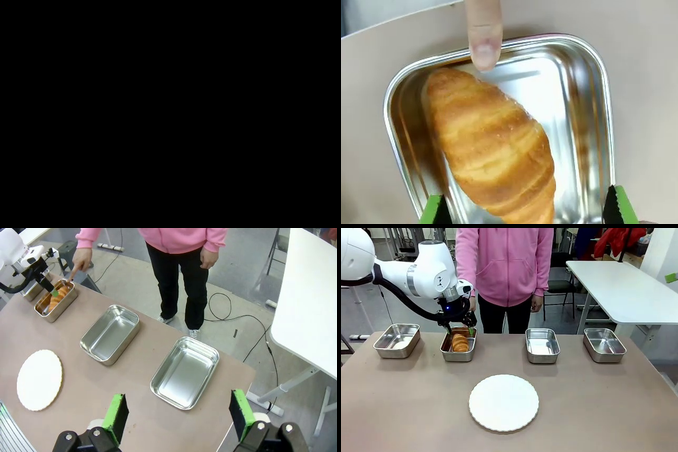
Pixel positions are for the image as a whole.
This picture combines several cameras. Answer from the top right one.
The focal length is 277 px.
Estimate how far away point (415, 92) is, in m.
0.17
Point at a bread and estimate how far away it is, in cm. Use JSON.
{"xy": [489, 151], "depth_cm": 16.5}
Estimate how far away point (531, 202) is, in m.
0.18
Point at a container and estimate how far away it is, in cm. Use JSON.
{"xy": [597, 90], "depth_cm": 15.6}
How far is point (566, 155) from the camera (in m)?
0.21
